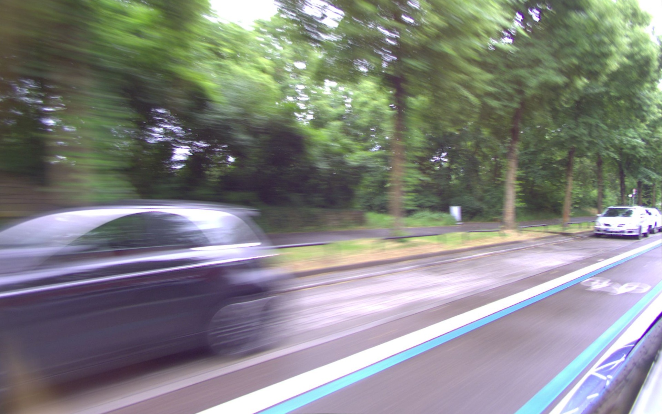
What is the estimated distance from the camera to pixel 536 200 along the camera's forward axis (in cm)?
3386

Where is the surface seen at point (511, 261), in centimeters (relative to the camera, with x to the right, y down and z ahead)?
(498, 151, 924)

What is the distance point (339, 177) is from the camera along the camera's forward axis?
16547 mm

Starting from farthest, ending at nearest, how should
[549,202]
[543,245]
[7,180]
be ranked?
[549,202] > [543,245] > [7,180]

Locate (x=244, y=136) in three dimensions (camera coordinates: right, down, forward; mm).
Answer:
(-3288, -2588, 13734)

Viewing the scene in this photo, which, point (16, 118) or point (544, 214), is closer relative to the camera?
point (16, 118)

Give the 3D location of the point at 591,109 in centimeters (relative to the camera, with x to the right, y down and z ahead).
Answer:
(1410, -480, 1820)

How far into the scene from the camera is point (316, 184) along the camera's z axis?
16.1m

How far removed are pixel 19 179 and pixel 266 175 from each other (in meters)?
7.22

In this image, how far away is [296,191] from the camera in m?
15.1

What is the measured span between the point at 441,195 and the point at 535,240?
1610 cm

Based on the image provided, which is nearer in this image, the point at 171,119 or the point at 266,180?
the point at 171,119

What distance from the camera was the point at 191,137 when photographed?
41.5 feet

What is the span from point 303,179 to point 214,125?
253 inches

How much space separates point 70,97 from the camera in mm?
5141

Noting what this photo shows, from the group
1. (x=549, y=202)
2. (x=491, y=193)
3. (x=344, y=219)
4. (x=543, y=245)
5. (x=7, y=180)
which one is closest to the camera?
(x=7, y=180)

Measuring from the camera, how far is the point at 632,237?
54.3ft

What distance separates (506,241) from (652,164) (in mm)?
35911

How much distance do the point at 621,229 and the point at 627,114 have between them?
24.7ft

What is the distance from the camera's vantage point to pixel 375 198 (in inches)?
924

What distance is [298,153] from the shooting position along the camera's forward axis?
1319 cm

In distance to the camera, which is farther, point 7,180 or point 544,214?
point 544,214

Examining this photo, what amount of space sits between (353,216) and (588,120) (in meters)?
13.8
